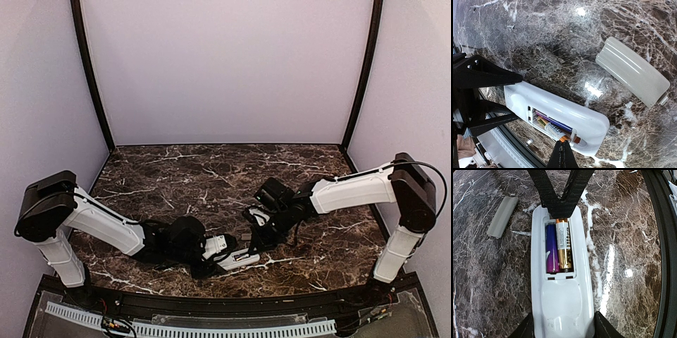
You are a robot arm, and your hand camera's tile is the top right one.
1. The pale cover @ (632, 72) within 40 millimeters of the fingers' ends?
nope
